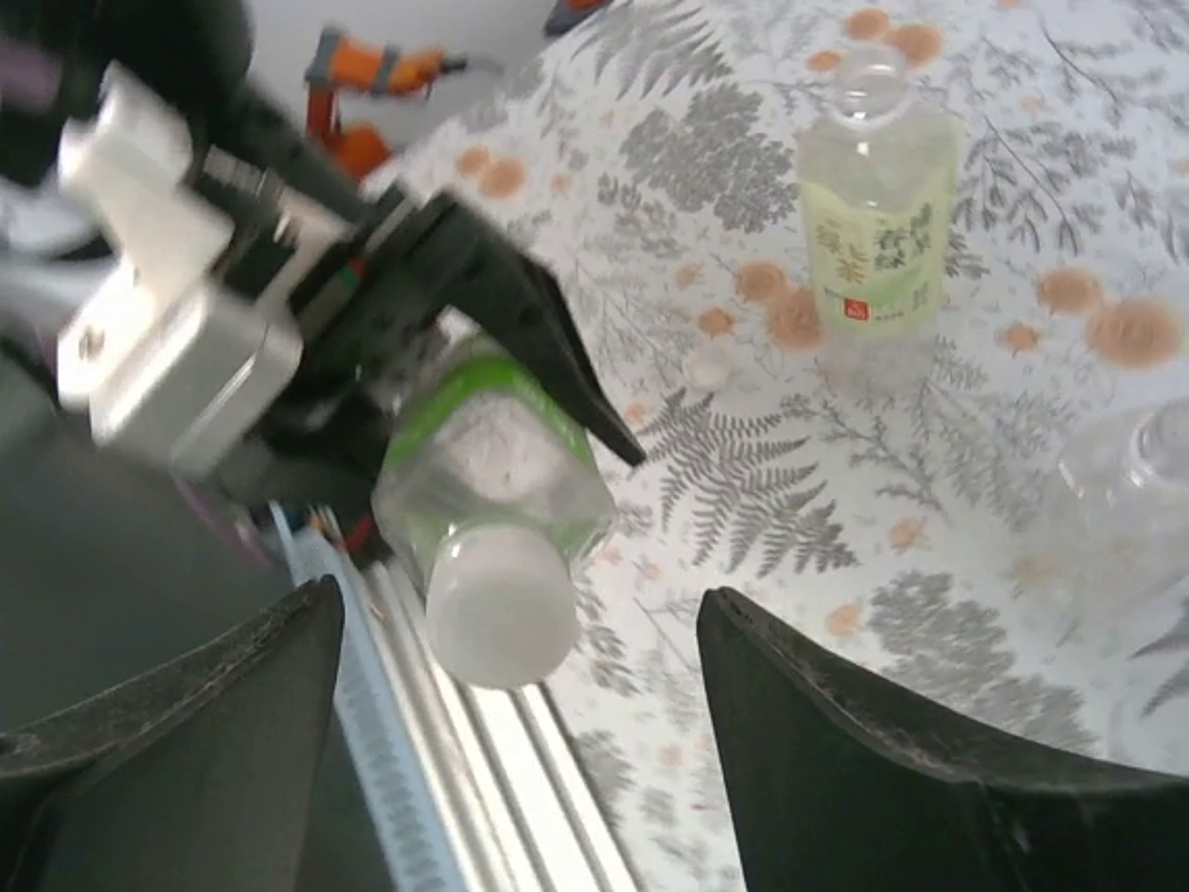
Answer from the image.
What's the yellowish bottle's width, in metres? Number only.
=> 0.061
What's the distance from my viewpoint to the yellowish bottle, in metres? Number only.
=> 0.334
